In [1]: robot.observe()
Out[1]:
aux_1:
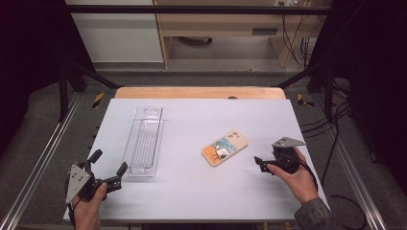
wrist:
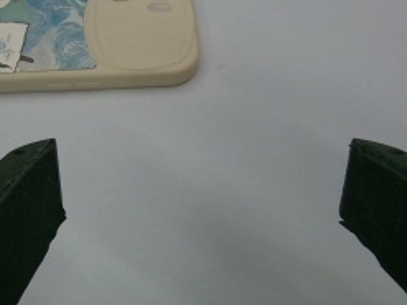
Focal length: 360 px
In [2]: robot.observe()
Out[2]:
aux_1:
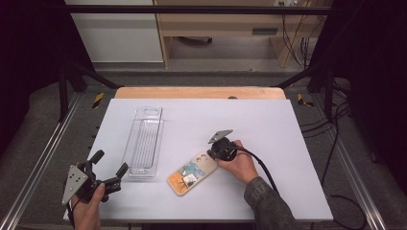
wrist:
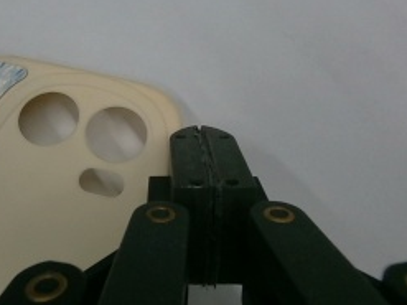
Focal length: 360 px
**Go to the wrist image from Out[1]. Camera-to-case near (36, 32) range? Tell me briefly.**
Somewhere near 18.0 cm.

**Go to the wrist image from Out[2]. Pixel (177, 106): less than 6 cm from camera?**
no

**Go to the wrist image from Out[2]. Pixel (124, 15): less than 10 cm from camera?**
no

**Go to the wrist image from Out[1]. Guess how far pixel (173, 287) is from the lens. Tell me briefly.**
About 14.0 cm from the camera.

